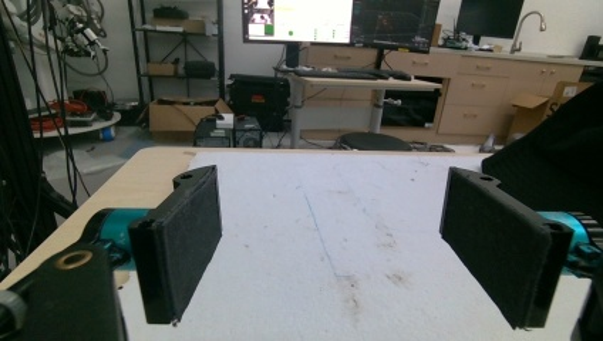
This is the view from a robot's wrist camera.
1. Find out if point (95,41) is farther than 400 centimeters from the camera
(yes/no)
No.
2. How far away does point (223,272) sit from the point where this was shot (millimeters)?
The depth is 218 millimeters.
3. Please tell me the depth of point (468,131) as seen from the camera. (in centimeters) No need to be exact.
Depth: 296 centimeters.
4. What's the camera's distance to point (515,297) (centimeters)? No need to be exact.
About 7 centimeters from the camera.
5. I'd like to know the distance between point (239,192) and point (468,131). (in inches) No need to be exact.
My estimate is 124 inches.
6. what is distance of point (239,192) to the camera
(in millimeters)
333 millimeters or so.
